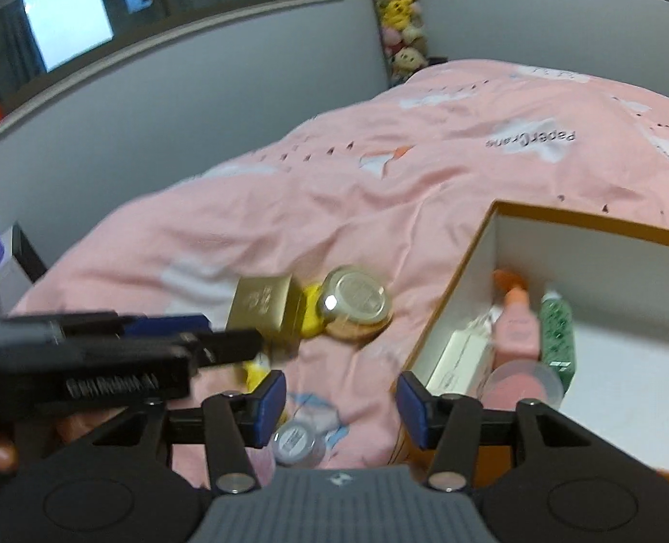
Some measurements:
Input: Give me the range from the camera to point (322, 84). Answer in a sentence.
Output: I'd say 1.701 m.
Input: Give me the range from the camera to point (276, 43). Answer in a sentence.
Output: I'd say 1.402 m.
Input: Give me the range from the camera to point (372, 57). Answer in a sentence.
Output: I'd say 1.893 m.
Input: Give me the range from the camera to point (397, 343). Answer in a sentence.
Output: I'd say 0.322 m.
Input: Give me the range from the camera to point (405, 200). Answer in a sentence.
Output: I'd say 0.466 m.
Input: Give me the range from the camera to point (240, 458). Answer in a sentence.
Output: I'd say 0.064 m.
